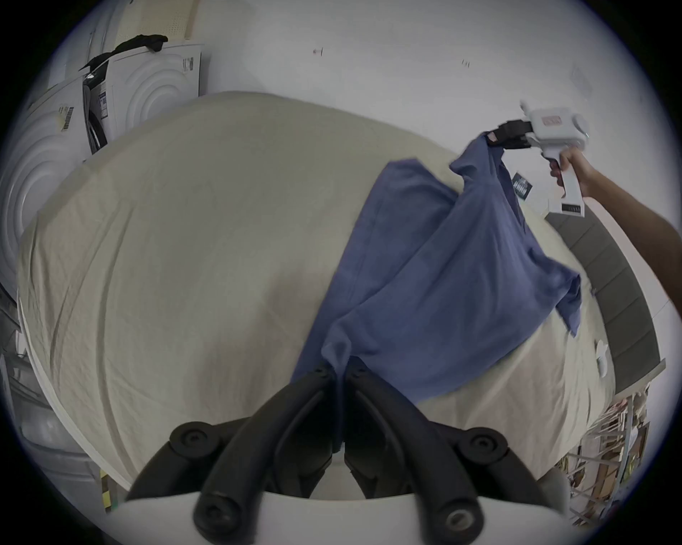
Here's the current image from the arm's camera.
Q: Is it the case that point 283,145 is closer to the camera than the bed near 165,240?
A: no
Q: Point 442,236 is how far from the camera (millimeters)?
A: 209 millimeters, roughly.
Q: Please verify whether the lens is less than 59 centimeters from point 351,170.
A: yes
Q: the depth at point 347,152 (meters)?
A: Depth: 0.338 meters.
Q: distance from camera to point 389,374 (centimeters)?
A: Roughly 12.4 centimeters from the viewpoint.
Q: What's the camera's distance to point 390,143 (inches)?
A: Looks like 18.5 inches.
